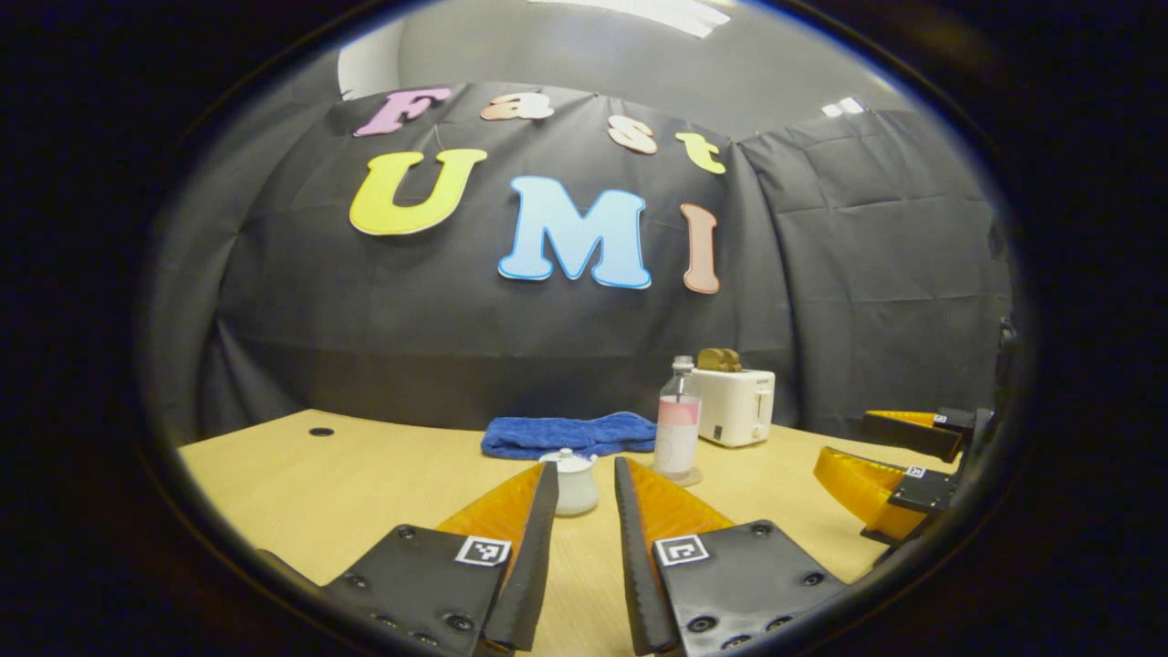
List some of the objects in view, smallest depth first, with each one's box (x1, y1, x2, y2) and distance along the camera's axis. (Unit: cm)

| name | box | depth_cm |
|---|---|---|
| white ceramic jar | [538, 448, 599, 516] | 29.2 |
| clear bottle | [653, 355, 701, 485] | 36.9 |
| blue towel | [482, 412, 656, 459] | 47.5 |
| white toaster | [692, 370, 776, 447] | 49.3 |
| colorful letter sign | [349, 149, 487, 235] | 53.2 |
| colorful letter sign | [498, 176, 652, 288] | 67.7 |
| colorful letter sign | [681, 203, 720, 294] | 79.4 |
| colorful letter sign | [608, 115, 658, 154] | 81.1 |
| colorful letter sign | [675, 132, 726, 174] | 86.8 |

